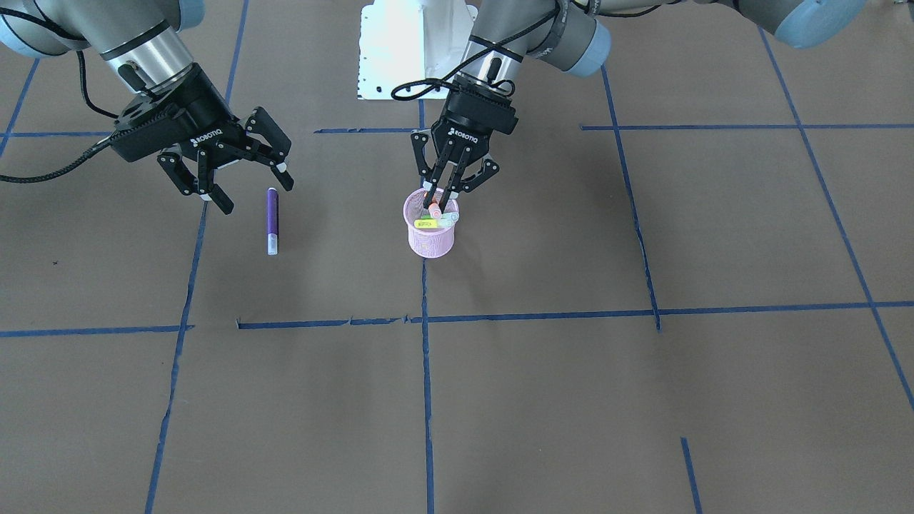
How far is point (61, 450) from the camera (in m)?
0.732
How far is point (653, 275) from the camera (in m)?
0.886
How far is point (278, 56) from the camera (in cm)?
106.3
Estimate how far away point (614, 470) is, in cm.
75.1
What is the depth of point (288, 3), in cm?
112.1
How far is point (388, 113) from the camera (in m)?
1.010
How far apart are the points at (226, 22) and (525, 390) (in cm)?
100.4
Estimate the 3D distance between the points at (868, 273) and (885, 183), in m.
0.225
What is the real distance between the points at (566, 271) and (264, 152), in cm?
53.5
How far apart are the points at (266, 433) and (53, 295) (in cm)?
44.3
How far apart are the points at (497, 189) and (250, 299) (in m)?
0.485
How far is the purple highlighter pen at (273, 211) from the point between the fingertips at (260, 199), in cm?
26.1
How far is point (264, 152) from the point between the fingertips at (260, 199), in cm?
6.7
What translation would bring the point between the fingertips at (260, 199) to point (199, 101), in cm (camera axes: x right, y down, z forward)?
-2.2, -9.2, -11.2
